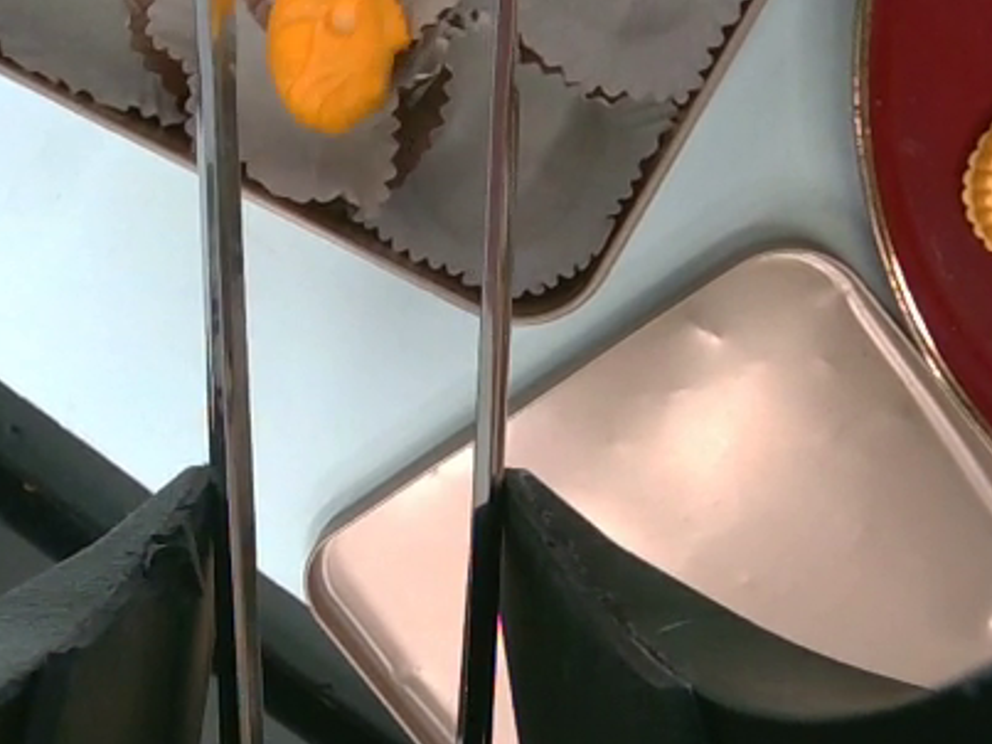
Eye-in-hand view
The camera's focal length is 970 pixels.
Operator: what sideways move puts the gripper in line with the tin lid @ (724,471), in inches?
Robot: Best guess: 4 in to the right.
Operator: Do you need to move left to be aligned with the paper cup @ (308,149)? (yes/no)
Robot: Yes
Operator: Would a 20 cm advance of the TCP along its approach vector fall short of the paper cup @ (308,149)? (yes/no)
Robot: No
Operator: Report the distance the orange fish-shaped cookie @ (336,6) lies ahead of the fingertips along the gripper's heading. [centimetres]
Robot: Approximately 14 cm.
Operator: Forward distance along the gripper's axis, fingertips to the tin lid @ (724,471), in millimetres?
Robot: 74 mm.
